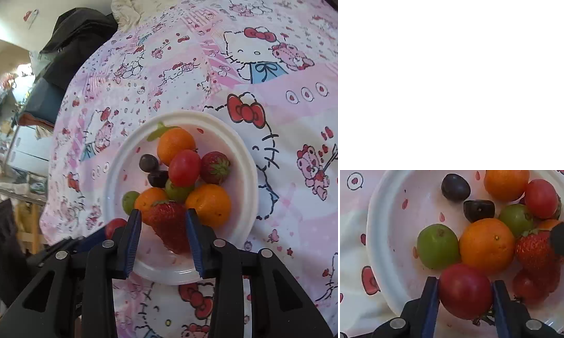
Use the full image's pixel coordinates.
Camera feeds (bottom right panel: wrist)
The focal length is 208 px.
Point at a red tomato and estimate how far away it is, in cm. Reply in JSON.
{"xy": [466, 291], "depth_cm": 10.8}
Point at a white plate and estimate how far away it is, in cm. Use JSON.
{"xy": [382, 232], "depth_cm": 13.9}
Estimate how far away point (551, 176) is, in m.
0.201
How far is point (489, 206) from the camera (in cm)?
16.9
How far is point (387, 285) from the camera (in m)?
0.124
